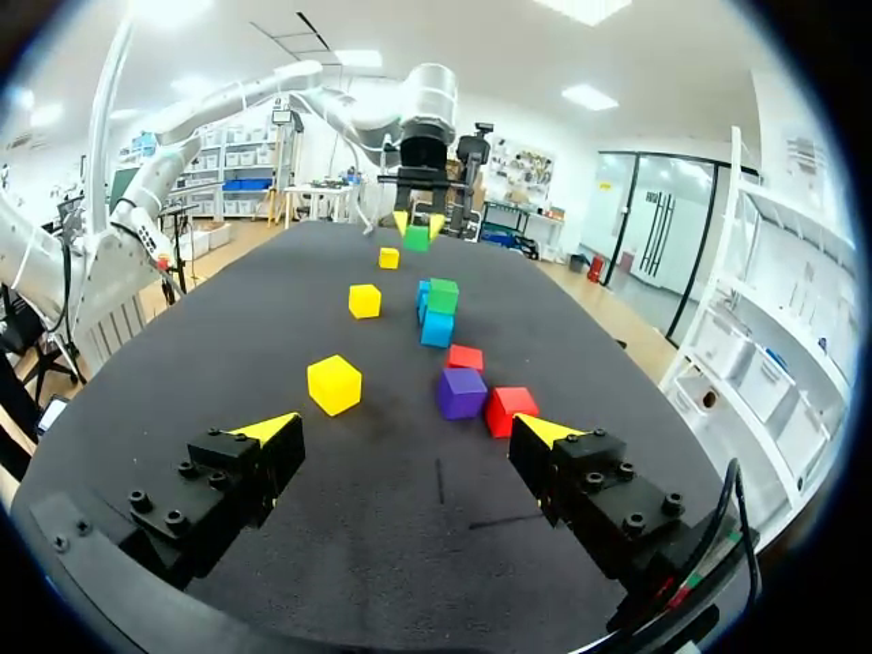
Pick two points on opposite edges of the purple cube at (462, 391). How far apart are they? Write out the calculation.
True size ≈ 4.0 cm
Opposite edges: (462, 368), (462, 417)
Size in the image = 417 - 368 = 49 px
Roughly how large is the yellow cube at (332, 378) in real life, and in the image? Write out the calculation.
True size ≈ 4.1 cm
Opposite edges: (323, 360), (347, 408)
Size in the image = √((347 - 323)² + (408 - 360)²) = 54 px
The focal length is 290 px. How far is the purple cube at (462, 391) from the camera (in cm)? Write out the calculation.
Depth = focal length · true size / size in the image = 290 · 4.0 / 49 = 23.7 cm
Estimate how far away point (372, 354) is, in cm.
28.3
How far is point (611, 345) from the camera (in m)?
0.39
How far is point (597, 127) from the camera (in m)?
3.33
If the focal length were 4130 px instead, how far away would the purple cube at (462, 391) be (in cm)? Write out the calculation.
Depth = focal length · true size / size in the image = 4130 · 4.0 / 49 = 337.1 cm
